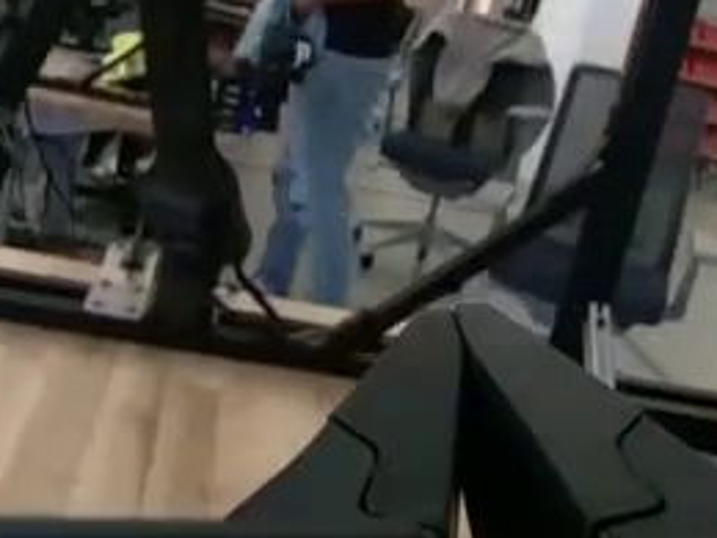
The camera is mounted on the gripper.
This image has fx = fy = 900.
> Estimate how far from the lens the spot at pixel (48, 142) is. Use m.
2.531
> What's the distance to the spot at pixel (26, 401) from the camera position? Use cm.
67.4
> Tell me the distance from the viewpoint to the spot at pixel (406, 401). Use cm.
7.8
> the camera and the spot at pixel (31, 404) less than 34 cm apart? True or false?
False.
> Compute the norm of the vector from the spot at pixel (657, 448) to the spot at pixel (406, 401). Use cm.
2.1
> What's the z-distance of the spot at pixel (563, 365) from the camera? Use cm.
8.9
